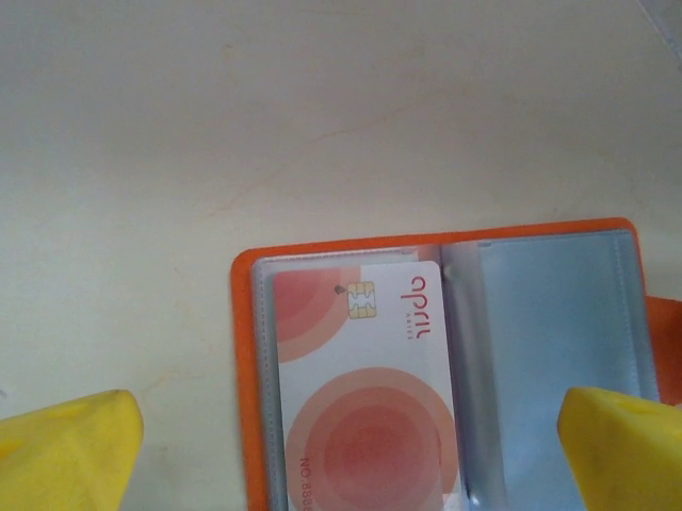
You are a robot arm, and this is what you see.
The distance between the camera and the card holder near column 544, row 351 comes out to 142 millimetres.
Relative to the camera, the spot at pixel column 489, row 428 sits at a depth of 134 millimetres.
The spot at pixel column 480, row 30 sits 164 millimetres from the camera.
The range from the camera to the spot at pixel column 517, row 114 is 163 millimetres.
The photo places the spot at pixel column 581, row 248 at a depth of 156 millimetres.
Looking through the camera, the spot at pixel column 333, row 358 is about 136 millimetres away.
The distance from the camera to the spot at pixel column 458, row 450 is 137 millimetres.
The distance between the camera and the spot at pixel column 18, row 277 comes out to 124 millimetres.
